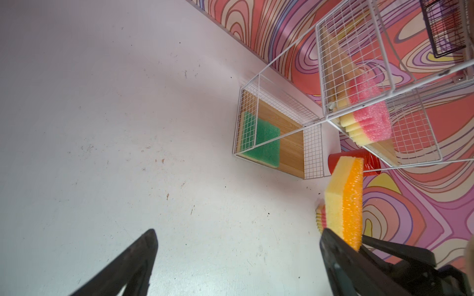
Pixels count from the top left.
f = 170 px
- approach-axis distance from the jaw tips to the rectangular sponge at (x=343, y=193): 5.0 centimetres
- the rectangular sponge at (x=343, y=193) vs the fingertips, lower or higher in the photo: higher
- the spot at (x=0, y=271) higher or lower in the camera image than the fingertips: lower
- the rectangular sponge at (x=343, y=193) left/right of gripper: right
